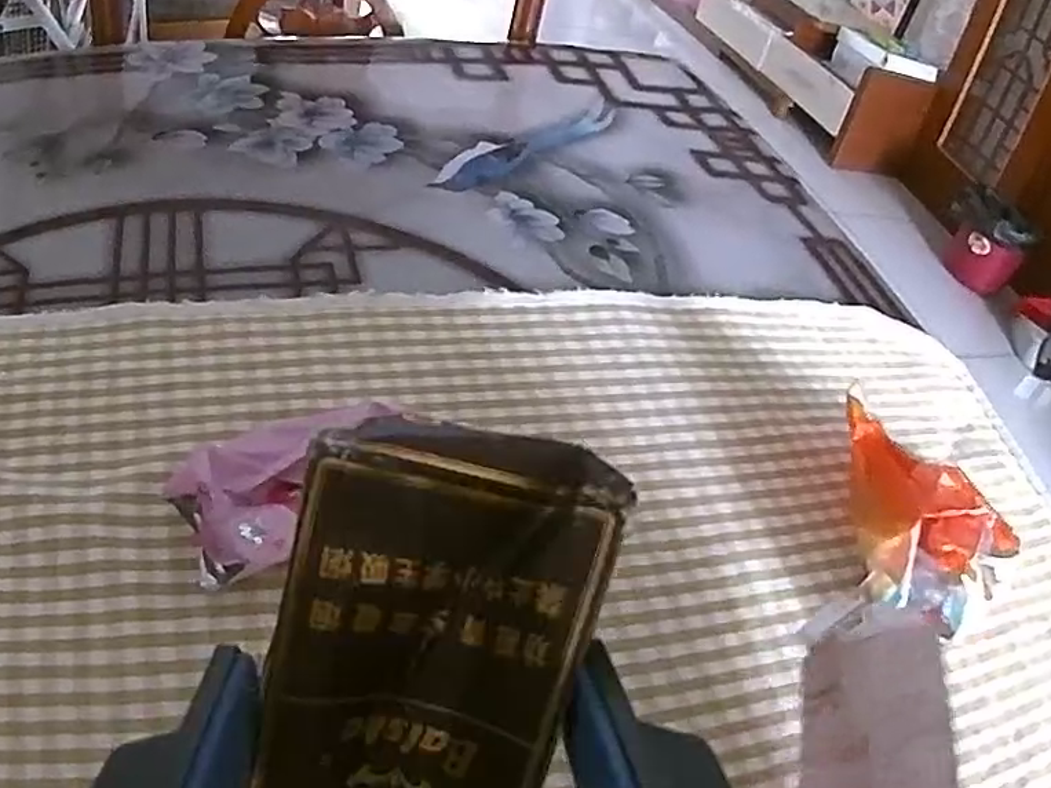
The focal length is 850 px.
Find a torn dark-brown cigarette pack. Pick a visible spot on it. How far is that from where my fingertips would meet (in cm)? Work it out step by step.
Where the fingertips would meet: pixel (410, 672), depth ≈ 13.1 cm
Torn dark-brown cigarette pack: pixel (441, 635), depth ≈ 10.9 cm
Forward = object depth − fingertip depth = 10.9 − 13.1 = -2.2 cm
Right of the fingertips ≈ 0.4 cm
Down from the fingertips ≈ -1.1 cm
Total distance = √(forward² + right² + down²) = √((-2.2)² + 0.4² + (-1.1)²) = 2.5 cm
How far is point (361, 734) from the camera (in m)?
0.110
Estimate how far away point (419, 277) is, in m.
0.426
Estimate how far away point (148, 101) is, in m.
0.528
